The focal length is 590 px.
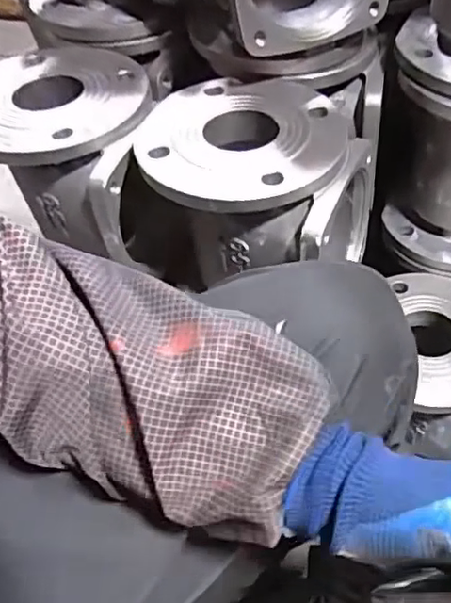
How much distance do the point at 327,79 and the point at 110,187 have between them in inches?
9.06

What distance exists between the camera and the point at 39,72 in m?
0.619

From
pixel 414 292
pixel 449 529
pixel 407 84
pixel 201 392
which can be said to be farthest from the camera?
pixel 414 292

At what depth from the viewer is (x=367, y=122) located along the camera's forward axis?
1.957 ft

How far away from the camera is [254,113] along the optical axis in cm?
53.4

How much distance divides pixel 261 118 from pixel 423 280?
26.2cm

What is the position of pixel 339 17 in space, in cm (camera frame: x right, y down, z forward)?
(10.3, -24.5, 53.1)

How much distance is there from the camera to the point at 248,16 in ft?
1.668

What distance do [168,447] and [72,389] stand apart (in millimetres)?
49

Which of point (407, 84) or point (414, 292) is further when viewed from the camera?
point (414, 292)

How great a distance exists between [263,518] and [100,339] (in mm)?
108

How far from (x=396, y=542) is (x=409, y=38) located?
507mm

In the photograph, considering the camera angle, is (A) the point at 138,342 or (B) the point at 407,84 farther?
(B) the point at 407,84

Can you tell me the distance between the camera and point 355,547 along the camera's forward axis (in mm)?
246

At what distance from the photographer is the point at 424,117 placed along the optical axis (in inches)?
23.58

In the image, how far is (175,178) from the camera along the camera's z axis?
489mm

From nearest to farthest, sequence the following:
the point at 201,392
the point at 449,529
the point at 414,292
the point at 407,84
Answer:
the point at 449,529, the point at 201,392, the point at 407,84, the point at 414,292

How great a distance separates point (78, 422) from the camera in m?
0.273

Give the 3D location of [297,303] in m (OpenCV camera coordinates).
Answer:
(0.040, 0.002, 0.318)

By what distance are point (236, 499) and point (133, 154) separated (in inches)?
13.81

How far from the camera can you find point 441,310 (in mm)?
612

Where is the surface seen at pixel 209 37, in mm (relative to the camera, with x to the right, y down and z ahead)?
(-11, -252, 606)

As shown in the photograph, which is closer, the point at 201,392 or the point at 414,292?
the point at 201,392
